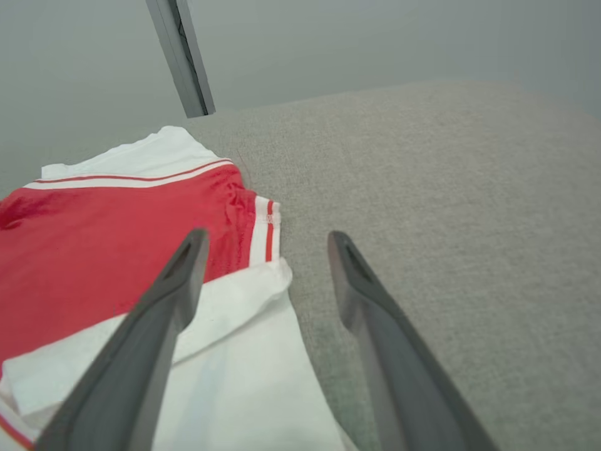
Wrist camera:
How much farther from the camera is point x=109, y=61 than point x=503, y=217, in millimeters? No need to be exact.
339 millimetres
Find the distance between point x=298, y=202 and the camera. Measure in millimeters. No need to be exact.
203 millimetres
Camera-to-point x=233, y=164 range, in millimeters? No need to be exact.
225 millimetres
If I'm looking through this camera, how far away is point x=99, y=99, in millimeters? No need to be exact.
563 millimetres
